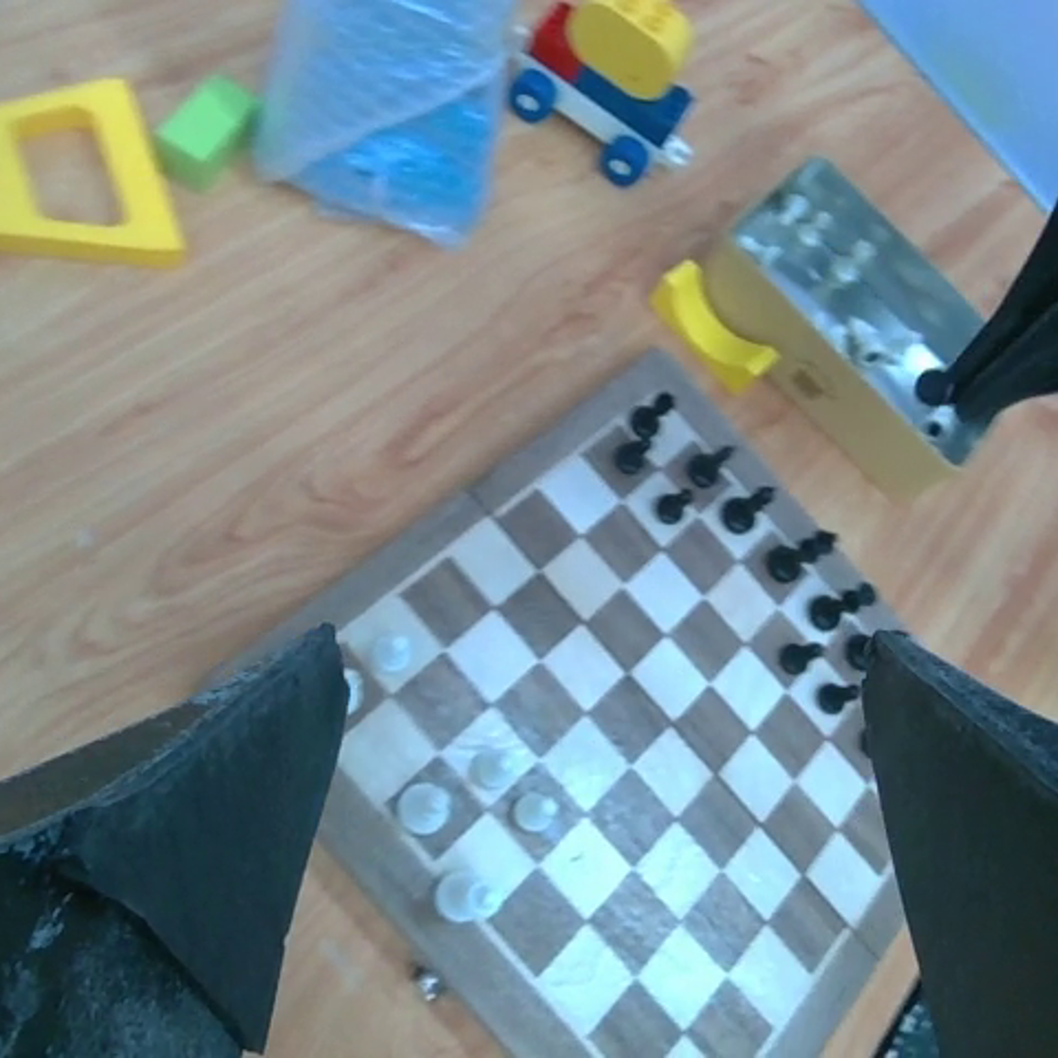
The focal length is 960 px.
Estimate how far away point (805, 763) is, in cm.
45.6
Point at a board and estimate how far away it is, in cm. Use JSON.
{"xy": [688, 931], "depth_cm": 40.6}
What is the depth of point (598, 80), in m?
0.535
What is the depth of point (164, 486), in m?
0.408
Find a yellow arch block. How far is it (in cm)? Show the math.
Pixel: (735, 358)
Edge pixels: (664, 276), (757, 376)
Apparent span = √((757 − 664)² + (376 − 276)²) = 137 px
Real span ≈ 7.6 cm
Depth = focal length × real span / apparent span = 960 × 7.6 / 137 = 53.3 cm
